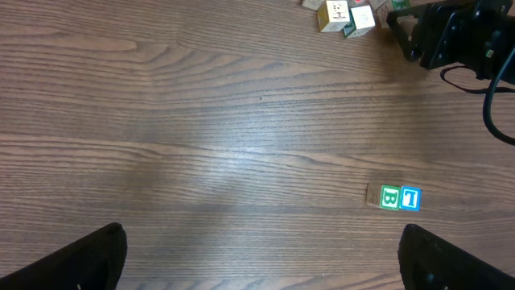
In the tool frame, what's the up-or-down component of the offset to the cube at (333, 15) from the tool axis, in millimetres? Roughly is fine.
75 millimeters up relative to the gripper axis.

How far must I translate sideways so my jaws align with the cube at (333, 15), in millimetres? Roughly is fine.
Probably 99 millimeters right.

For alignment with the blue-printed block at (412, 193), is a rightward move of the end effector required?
yep

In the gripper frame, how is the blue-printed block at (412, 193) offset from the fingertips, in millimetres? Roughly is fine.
It's 205 millimeters right, 137 millimeters down and 212 millimeters forward.

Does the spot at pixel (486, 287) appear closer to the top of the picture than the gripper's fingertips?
Nope.

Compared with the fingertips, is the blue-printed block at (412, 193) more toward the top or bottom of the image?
The blue-printed block at (412, 193) is nearer the top of the image than the fingertips.

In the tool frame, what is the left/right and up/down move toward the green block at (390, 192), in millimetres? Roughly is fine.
In the gripper's frame, pointing the fingers straight at the green block at (390, 192) calls for a shift of 173 millimeters right and 132 millimeters down.

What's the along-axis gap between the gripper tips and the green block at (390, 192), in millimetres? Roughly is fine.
It's 209 millimeters.

